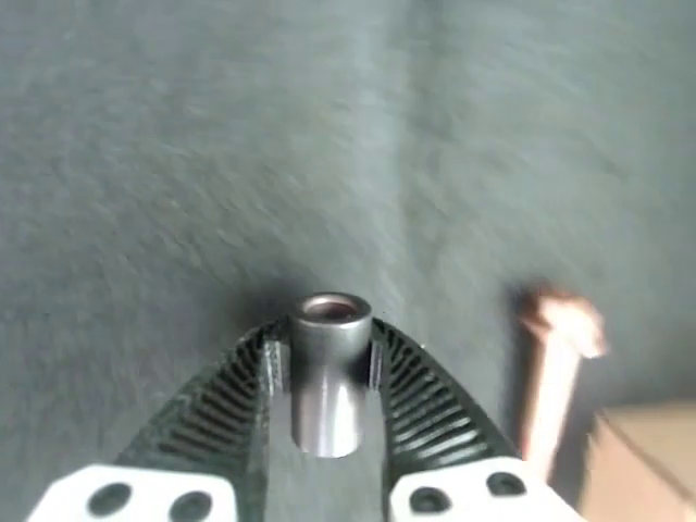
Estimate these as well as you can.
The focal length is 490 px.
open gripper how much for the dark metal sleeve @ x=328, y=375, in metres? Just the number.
0.019

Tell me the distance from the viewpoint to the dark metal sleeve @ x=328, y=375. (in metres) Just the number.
0.121

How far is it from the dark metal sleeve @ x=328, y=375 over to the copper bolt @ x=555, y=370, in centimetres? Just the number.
9.7

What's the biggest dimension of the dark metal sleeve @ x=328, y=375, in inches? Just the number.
1.7

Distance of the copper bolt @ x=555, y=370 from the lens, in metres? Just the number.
0.177

